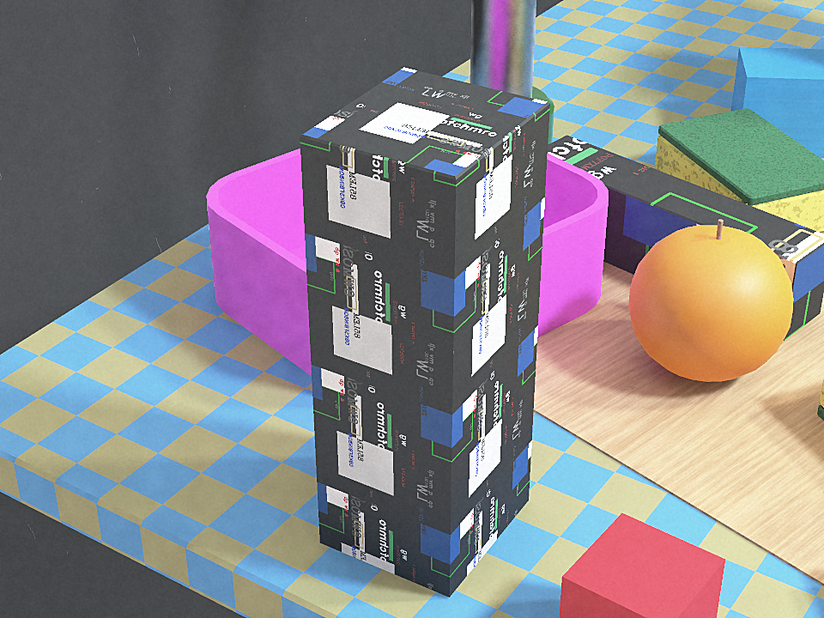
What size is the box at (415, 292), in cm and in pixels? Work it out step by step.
Physical size ≈ 21.3 cm
Endpoints: (400, 576), (427, 73)
Apparent size = √((427 − 400)² + (576 − 73)²) = 504 px
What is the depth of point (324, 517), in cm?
62.6
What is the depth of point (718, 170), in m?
0.855
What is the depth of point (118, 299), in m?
0.806
